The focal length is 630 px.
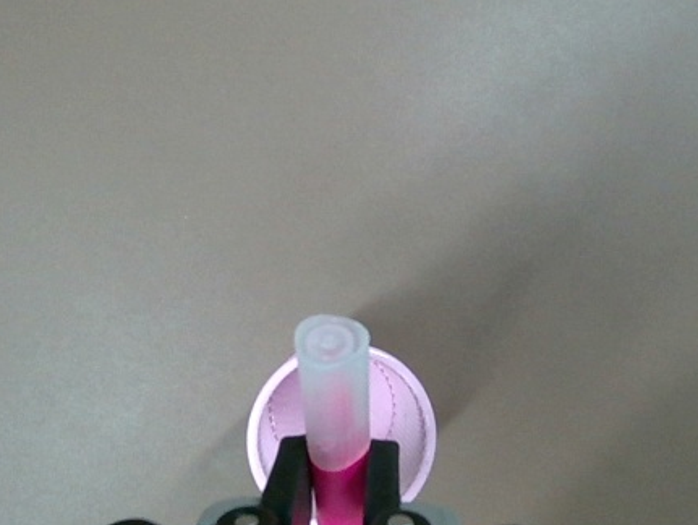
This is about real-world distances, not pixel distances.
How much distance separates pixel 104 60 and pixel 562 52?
303mm

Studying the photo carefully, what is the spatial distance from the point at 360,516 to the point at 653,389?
0.327 m

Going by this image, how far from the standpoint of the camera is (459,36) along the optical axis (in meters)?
0.420

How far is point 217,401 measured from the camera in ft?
1.277

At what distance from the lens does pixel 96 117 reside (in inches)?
15.67

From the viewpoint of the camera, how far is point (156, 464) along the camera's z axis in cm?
38.3

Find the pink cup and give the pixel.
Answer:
(410, 435)

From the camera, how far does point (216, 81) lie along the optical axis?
40.6 centimetres

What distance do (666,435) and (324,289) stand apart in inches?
9.76

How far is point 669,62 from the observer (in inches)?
16.94

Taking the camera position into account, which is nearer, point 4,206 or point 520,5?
point 4,206

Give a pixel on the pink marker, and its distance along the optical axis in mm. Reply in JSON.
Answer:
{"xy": [337, 452], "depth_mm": 140}

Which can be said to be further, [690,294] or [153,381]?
[690,294]

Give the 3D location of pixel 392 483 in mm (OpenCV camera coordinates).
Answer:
(10, 49, 138)

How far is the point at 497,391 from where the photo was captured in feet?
1.319

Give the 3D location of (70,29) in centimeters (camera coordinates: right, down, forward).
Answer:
(-17.5, -14.7, 40.1)

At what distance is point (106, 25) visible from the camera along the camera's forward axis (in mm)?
403

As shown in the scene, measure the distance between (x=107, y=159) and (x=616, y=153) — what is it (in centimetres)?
33.4

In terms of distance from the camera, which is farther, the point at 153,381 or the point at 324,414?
the point at 153,381
